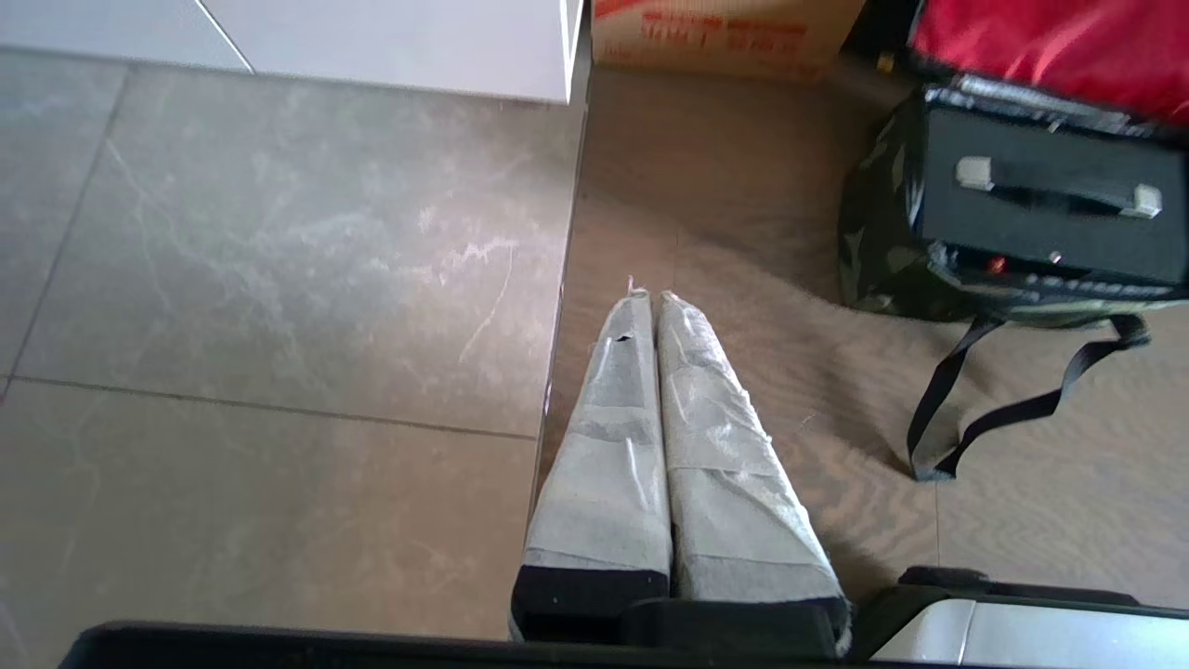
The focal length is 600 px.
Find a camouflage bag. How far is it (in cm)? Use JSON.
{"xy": [947, 258], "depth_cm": 58.3}
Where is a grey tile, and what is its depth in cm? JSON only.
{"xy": [311, 268], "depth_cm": 71.9}
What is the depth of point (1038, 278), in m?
0.558
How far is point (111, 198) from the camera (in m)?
0.743
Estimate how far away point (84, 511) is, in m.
0.649
